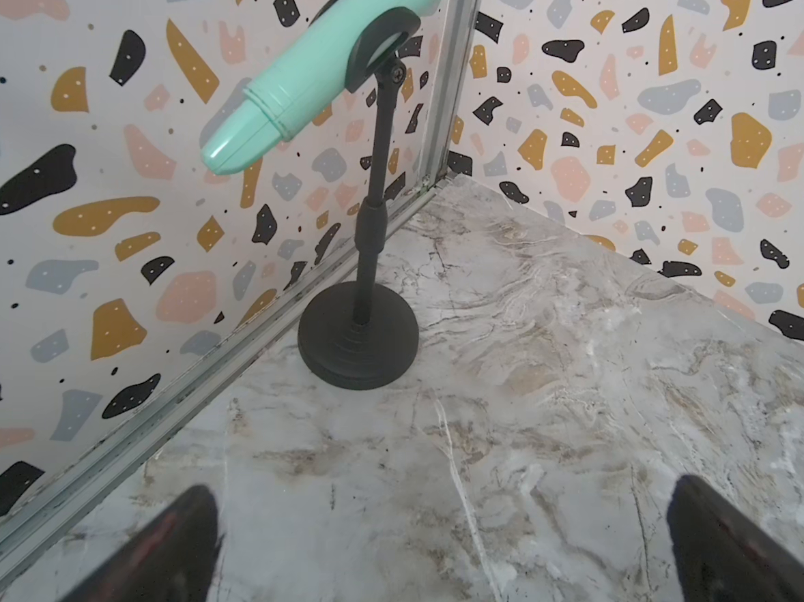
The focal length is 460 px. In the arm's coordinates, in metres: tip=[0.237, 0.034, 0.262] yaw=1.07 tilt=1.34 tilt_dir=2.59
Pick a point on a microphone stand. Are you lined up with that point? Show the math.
Microphone stand: at (358, 343)
Where the gripper would land if lowered straight down: below the picture
Offset right in the picture ≈ -0.026 m
Offset up in the picture ≈ 0.223 m
Picture right, in the arm's axes = (cos(yaw), sin(yaw)) = (cos(1.07), sin(1.07)) = (0.480, 0.877)
Picture up, in the arm's axes = (-sin(yaw), cos(yaw)) = (-0.877, 0.480)
Move = offset right × picture right + offset up × picture up = -0.026 × (0.480, 0.877) + 0.223 × (-0.877, 0.480) = (-0.208, 0.084) m
New position = tip + move = (0.237, 0.034) + (-0.208, 0.084) = (0.029, 0.118) m
Length of the move = √((-0.208)² + 0.084²) = 0.224 m
Lined up (within 0.02 m)? 0.224 ≥ 0.02, so no
